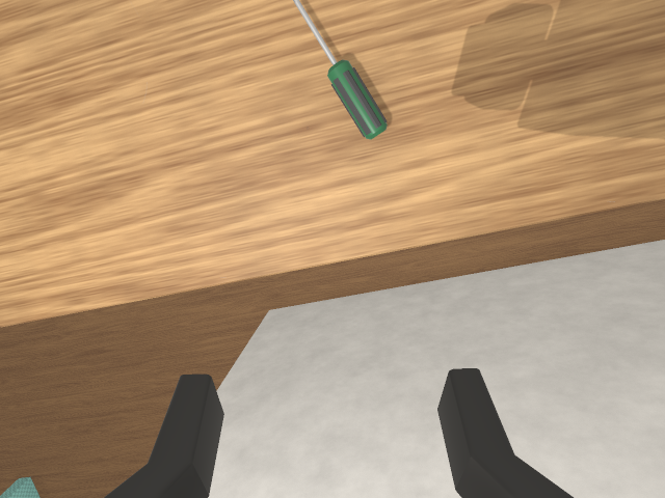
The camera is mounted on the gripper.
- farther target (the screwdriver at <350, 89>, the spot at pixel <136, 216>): the spot at pixel <136, 216>
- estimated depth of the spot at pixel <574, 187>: 36.2 cm
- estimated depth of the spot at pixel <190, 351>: 142.8 cm
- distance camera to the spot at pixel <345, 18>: 34.9 cm
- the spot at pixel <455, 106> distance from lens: 35.6 cm
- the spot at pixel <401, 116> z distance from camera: 36.3 cm
